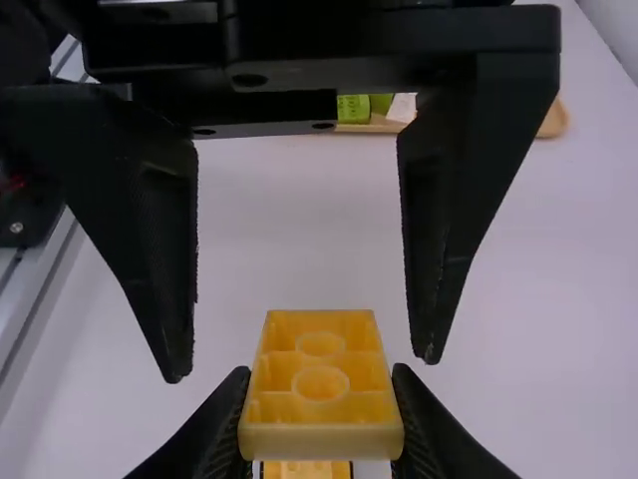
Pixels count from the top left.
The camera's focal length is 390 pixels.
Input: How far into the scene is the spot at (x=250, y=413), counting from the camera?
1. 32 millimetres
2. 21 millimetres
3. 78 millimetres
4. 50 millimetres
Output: 3. 78 millimetres
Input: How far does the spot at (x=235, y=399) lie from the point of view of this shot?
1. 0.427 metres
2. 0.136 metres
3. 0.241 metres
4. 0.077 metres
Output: 4. 0.077 metres
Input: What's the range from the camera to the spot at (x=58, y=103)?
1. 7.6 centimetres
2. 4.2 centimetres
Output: 1. 7.6 centimetres
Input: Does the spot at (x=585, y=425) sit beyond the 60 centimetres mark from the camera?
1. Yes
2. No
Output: 2. No
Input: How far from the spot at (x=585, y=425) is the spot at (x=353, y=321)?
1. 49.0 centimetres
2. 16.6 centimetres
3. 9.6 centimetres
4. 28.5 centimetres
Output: 4. 28.5 centimetres
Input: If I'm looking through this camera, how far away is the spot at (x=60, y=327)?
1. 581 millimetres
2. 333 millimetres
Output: 2. 333 millimetres
